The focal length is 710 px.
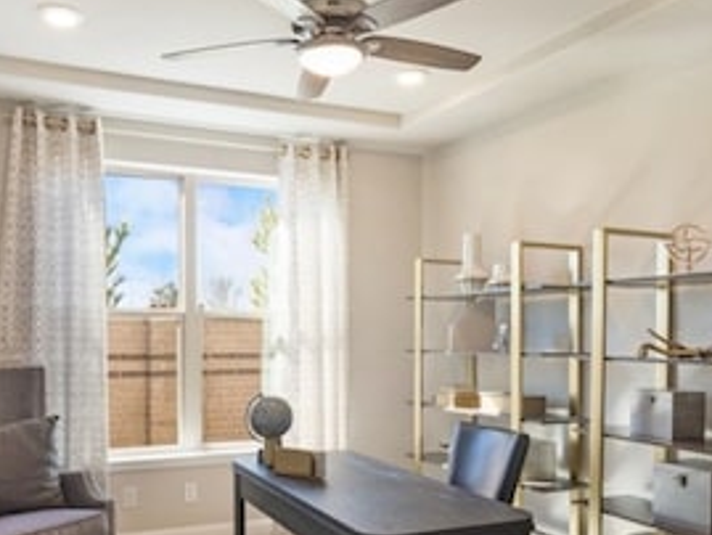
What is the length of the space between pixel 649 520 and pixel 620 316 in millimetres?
1050

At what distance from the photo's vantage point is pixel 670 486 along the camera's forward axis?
2962 millimetres

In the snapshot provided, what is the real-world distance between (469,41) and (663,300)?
1453mm

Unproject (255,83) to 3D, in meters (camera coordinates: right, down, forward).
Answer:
(-0.55, -0.95, 3.80)

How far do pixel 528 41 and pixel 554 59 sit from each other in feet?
0.49

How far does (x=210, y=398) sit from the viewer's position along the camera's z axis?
4378 mm

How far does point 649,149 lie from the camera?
361 cm

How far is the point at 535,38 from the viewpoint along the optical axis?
134 inches

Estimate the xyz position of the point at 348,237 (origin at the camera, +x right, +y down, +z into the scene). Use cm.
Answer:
(-8, -18, 472)

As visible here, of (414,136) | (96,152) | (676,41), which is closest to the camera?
(676,41)

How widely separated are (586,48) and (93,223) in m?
2.60

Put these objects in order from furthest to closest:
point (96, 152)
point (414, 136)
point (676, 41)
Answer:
point (414, 136), point (96, 152), point (676, 41)

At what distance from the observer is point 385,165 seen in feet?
16.2

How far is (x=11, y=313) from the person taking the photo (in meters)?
3.67

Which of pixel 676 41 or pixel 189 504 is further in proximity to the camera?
pixel 189 504

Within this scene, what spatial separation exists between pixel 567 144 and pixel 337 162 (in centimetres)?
138

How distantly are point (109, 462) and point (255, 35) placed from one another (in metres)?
2.43

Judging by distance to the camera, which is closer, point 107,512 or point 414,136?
point 107,512

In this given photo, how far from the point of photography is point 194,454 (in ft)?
13.7

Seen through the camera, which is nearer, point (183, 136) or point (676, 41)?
point (676, 41)

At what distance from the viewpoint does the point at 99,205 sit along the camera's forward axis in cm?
390

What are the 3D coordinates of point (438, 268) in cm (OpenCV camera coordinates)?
(52, 3, 490)

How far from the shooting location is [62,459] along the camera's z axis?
363 cm
